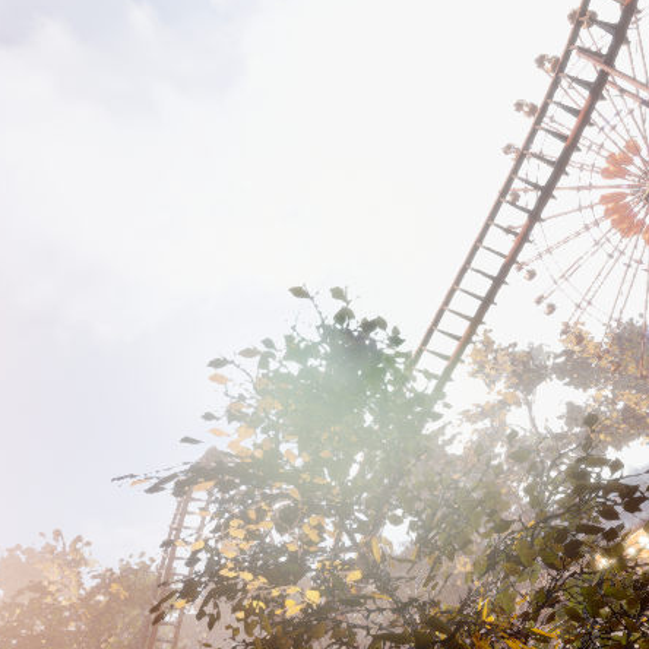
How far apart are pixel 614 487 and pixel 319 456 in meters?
3.07

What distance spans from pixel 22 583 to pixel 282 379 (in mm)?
85231

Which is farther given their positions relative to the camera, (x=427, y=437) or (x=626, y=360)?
(x=626, y=360)

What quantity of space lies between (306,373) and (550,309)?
65.0 metres

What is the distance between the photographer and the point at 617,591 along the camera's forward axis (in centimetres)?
290

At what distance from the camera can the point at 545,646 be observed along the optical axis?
459cm

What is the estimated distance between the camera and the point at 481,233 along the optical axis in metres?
17.2

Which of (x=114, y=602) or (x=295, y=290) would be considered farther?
(x=114, y=602)

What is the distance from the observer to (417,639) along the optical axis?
276 centimetres

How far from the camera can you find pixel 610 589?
2915 millimetres

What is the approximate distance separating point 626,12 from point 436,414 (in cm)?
1682

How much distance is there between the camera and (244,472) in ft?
14.6

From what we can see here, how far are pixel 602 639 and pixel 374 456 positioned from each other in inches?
103

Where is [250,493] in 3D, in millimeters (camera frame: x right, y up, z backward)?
(-750, -1748, -4900)

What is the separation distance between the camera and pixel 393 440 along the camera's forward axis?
5.39 meters

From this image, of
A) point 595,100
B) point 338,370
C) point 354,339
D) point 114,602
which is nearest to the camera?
point 354,339

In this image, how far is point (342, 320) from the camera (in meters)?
4.91

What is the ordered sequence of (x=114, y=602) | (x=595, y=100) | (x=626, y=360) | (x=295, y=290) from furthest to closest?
(x=626, y=360)
(x=114, y=602)
(x=595, y=100)
(x=295, y=290)

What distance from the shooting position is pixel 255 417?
5.69 metres

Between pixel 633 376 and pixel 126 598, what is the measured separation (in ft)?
245

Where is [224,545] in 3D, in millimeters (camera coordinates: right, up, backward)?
(-1062, -2382, -5106)

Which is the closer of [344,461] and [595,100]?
[344,461]

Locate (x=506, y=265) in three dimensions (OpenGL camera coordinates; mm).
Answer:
(6840, 2216, -17154)
